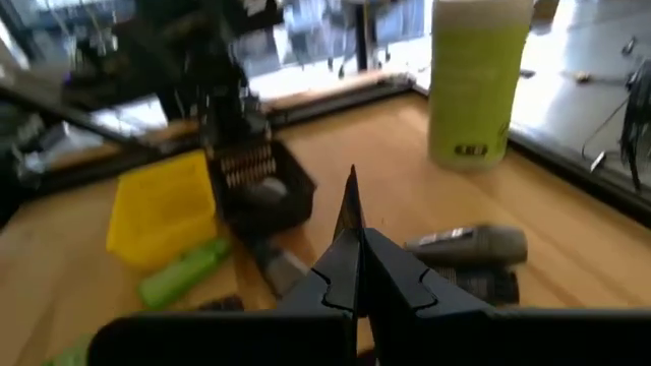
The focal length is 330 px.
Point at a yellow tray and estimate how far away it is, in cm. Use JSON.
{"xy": [175, 194], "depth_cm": 47.0}
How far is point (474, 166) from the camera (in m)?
0.43
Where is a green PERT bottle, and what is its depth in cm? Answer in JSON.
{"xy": [480, 26], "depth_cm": 33.4}
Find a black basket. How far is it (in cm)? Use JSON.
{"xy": [251, 162], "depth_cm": 48.0}
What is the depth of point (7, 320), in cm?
34.2
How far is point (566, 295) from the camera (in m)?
0.28
